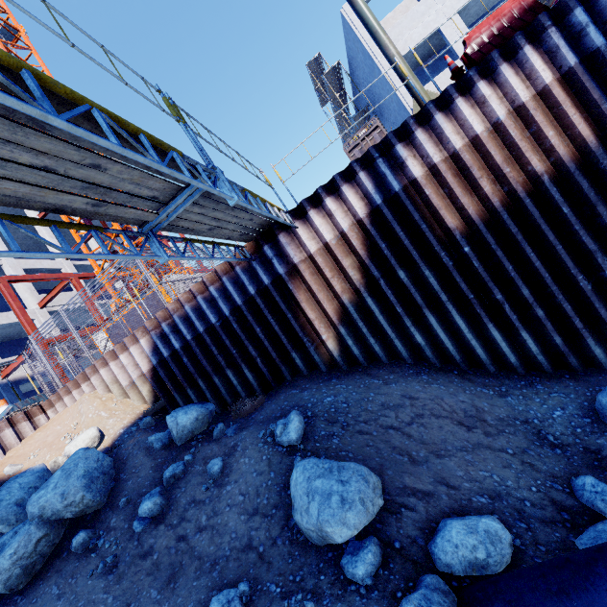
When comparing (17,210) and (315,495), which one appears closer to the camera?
(315,495)

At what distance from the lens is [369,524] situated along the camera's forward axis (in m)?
4.42

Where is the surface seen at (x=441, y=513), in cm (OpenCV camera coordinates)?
(201, 306, 448)

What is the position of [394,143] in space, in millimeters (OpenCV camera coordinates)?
(2114, -3721, 7170)

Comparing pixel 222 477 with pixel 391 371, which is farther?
pixel 391 371

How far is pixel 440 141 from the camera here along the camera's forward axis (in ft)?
23.1

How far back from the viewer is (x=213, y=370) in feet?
29.8

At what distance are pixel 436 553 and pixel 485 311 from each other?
16.8 ft

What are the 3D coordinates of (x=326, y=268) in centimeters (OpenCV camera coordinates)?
(58, -90, 791)

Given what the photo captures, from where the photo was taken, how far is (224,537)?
502 centimetres

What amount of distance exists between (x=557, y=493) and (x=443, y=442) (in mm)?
1680

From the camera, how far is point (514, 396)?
6589 millimetres

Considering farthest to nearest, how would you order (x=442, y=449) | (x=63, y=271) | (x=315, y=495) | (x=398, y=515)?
(x=63, y=271) → (x=442, y=449) → (x=398, y=515) → (x=315, y=495)

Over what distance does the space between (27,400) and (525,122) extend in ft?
63.7

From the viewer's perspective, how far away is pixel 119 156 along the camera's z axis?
3.20 metres

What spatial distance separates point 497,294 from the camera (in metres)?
7.06

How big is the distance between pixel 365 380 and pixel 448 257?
11.5 ft

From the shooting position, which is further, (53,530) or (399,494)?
(53,530)

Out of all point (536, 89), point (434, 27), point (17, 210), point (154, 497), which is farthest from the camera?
point (17, 210)

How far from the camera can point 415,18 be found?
17.9 meters

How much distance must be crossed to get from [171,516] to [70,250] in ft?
16.8

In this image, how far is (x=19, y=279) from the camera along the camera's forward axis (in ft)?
56.2

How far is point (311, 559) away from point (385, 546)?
1.04m
